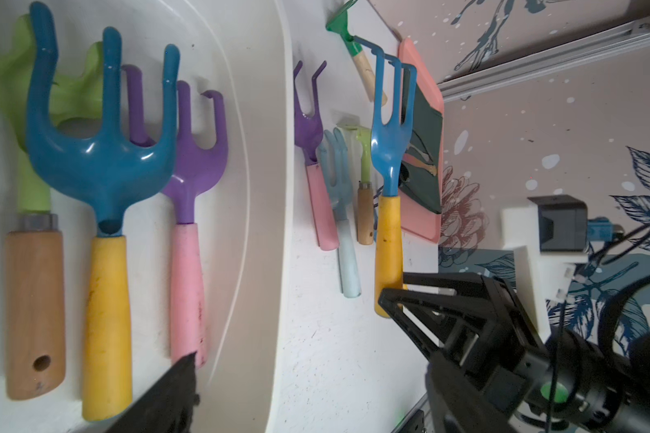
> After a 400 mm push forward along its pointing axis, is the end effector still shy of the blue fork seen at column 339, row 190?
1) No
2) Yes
1
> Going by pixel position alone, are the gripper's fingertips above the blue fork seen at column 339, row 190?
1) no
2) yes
1
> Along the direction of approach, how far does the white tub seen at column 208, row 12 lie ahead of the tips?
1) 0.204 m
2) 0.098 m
1
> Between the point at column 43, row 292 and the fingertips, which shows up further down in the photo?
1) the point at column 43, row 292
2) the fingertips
2
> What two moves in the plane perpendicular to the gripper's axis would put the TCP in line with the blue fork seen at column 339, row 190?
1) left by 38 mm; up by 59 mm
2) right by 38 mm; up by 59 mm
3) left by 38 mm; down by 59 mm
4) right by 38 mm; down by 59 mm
4
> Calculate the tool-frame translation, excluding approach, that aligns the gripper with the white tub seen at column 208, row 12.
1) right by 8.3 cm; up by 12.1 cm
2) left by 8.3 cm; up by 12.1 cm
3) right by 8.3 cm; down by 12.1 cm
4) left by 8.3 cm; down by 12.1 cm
2
